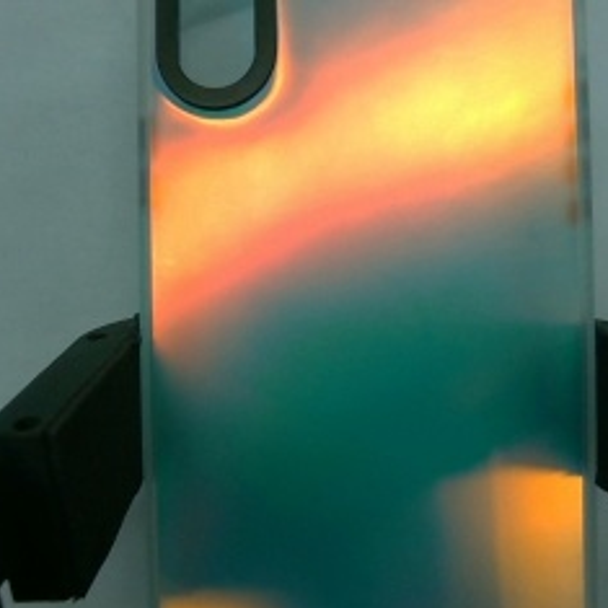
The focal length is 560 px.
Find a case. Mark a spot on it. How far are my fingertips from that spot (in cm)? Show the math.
Where the fingertips would meet: pixel (366, 348), depth ≈ 11.4 cm
Case: pixel (366, 322), depth ≈ 7.9 cm
Ahead = object depth - fingertip depth = 7.9 - 11.4 = -3.5 cm
Right of the fingertips ≈ -0.3 cm
Down from the fingertips ≈ -0.6 cm
Distance = sqrt(ahead^2 + right^2 + down^2) = sqrt((-3.5)^2 + (-0.3)^2 + (-0.6)^2) = 3.6 cm
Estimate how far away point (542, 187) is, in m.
0.080
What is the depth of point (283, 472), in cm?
7.9
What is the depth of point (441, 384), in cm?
7.9
